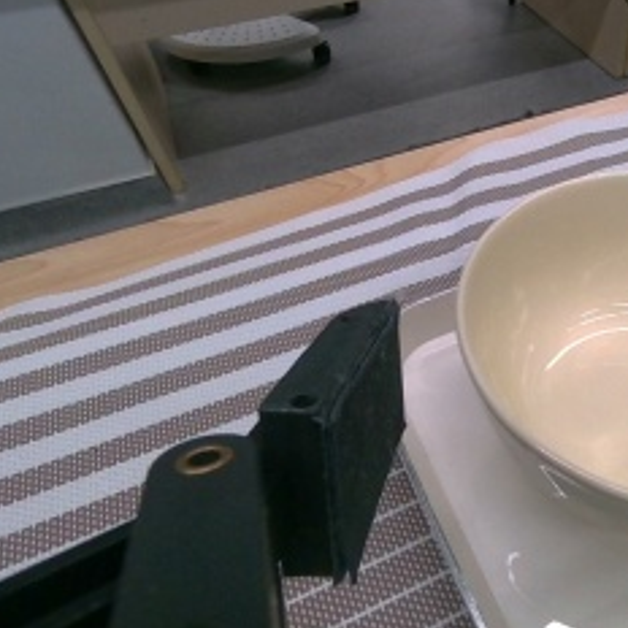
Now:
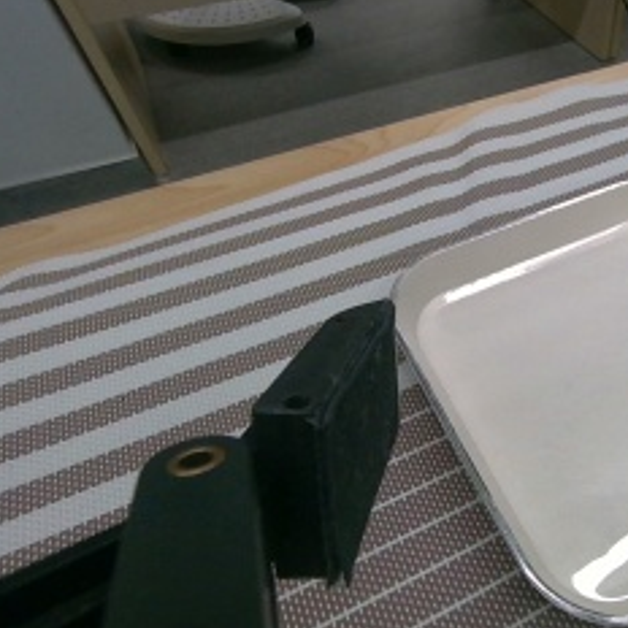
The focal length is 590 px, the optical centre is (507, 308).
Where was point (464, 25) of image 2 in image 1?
[479, 43]
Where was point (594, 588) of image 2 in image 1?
out of view
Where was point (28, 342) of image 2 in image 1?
[7, 388]
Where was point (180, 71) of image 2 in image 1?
[199, 89]
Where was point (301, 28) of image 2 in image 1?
[319, 46]
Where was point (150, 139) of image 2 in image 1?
[168, 157]
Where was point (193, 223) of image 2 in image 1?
[182, 262]
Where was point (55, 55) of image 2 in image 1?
[77, 76]
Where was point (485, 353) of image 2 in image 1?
[469, 406]
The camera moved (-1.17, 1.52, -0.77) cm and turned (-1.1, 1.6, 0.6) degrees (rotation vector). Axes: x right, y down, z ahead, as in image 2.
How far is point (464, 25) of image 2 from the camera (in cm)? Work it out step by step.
Match in image 1: (479, 43)
Lens distortion: small
With the camera's turn undone = (479, 43) rotated by (1.1, -1.6, -0.6) degrees = (459, 29)
Parallax in x = 459 - 464 = -5 px, too small to triangulate
Estimated depth ≈ 168.3 cm
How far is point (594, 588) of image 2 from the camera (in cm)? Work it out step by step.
Match in image 1: out of view, so can't triangulate
Estimated depth ≈ 17.3 cm
